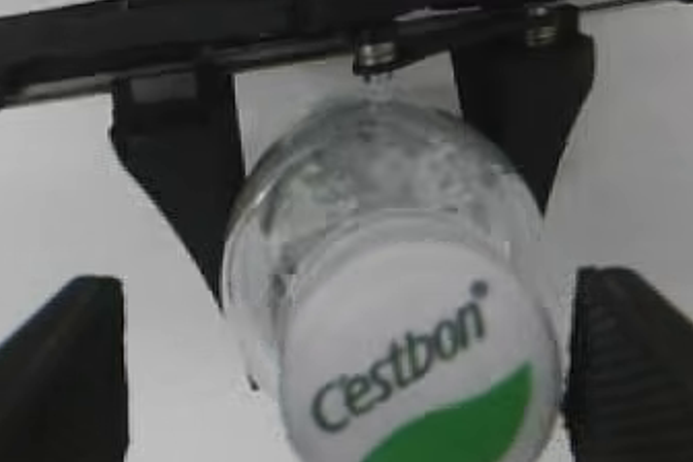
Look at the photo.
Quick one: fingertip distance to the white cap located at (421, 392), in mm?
roughly 15 millimeters
